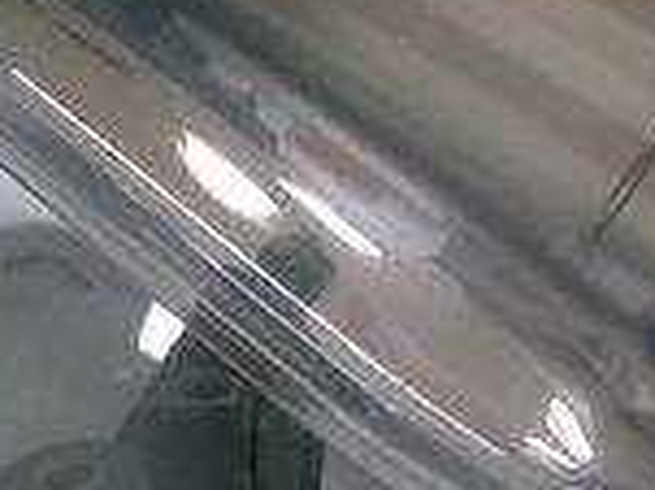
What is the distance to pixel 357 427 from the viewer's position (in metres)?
0.085

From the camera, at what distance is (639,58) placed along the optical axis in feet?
4.411

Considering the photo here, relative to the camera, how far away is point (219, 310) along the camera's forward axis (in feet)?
0.299

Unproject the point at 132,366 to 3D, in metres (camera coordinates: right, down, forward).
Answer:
(-0.058, 0.037, 0.297)

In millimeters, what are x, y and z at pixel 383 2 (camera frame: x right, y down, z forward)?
(99, -405, 1578)

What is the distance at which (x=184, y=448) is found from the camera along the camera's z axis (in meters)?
0.082

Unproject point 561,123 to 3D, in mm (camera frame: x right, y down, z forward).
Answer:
(370, -190, 1449)

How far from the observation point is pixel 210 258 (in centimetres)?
9.4

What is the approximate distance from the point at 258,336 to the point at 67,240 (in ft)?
0.872

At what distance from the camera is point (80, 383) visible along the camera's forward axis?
0.935ft

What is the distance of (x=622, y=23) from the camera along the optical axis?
1.346 m

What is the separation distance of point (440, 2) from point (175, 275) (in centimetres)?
149.1

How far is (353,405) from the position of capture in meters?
0.085

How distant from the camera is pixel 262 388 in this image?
87 mm
